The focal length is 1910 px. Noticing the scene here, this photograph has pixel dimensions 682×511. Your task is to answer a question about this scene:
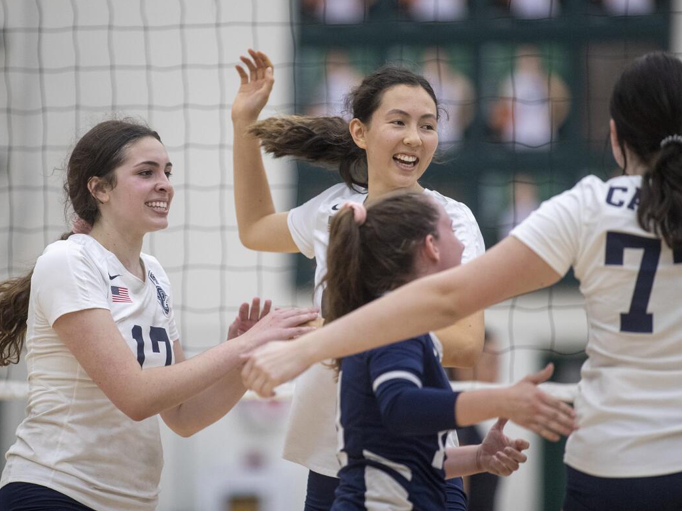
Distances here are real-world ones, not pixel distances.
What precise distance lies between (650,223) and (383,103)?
7.27 ft

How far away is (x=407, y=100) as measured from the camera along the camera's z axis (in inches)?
222

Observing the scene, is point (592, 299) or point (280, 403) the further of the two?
point (280, 403)

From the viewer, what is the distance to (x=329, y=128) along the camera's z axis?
605cm

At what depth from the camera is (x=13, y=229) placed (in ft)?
45.4

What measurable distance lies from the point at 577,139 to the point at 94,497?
8.78 metres

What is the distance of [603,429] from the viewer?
3591 millimetres

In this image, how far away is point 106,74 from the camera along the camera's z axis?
50.6ft

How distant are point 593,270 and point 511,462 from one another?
3.32 ft

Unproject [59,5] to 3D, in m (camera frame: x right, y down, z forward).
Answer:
(-2.29, -2.04, 15.59)

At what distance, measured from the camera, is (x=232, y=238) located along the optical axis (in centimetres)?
1541

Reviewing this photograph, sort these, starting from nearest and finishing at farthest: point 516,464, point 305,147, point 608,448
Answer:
point 608,448 → point 516,464 → point 305,147

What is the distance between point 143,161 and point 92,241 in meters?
0.32

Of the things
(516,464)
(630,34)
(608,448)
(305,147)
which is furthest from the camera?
(630,34)

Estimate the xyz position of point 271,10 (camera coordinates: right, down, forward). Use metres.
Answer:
(-0.58, -2.05, 15.97)

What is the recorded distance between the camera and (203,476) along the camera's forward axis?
13858mm

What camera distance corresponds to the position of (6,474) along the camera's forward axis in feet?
16.5

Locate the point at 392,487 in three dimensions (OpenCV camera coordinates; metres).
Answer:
(0.10, 0.46, 3.82)

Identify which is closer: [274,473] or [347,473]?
[347,473]

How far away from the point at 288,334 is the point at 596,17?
9.05m

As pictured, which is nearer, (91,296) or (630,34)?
(91,296)

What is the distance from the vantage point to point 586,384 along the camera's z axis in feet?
12.3

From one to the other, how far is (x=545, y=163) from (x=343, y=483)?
940 centimetres
